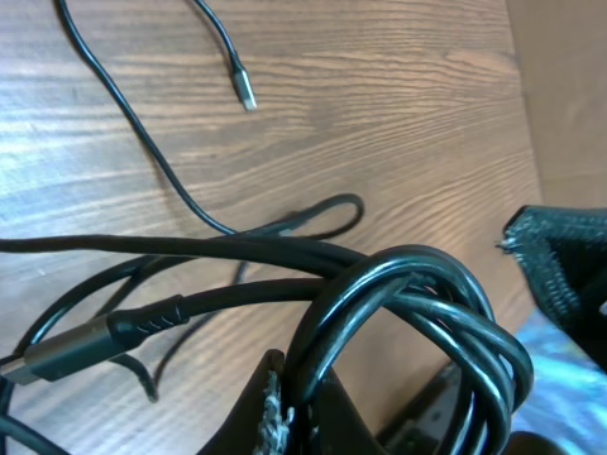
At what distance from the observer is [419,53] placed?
0.50 m

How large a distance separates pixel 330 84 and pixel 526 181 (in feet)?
1.57

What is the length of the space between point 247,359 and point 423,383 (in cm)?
24.3

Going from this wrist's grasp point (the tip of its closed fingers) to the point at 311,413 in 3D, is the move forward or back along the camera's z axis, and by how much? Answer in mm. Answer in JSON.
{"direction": "back", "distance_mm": 23}

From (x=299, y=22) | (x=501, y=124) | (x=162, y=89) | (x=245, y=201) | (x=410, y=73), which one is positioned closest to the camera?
(x=162, y=89)

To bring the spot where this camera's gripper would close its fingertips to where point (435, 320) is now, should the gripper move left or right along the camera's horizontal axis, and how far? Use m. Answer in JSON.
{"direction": "right", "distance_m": 0.030}

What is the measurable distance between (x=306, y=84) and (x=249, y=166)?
105 millimetres

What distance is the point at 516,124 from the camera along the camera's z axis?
696 millimetres

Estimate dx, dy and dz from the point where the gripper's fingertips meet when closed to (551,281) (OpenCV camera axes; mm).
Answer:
(117, -9, 95)

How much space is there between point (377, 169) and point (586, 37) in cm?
48.5

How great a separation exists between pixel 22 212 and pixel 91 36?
117 mm

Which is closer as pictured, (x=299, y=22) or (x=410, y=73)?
(x=299, y=22)

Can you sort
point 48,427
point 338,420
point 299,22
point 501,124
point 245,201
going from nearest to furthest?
point 338,420, point 48,427, point 245,201, point 299,22, point 501,124

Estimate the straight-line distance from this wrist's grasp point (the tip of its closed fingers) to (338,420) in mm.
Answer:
33

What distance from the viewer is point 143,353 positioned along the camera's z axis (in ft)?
0.85

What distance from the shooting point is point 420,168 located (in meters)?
0.48

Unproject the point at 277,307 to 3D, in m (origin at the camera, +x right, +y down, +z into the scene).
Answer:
(-0.021, 0.065, 0.333)

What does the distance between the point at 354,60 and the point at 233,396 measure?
13.13 inches

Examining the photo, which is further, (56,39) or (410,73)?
(410,73)

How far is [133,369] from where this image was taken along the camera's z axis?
255mm

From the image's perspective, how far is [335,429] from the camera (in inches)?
2.38

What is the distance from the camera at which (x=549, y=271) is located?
187 mm

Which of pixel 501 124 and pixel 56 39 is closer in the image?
pixel 56 39

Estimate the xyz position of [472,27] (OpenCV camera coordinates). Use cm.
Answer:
(25.0, -29.7, 60.6)

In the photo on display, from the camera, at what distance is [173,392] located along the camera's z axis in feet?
0.89

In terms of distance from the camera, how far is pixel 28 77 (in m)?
0.23

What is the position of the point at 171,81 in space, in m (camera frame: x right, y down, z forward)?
(-0.092, -0.101, 0.285)
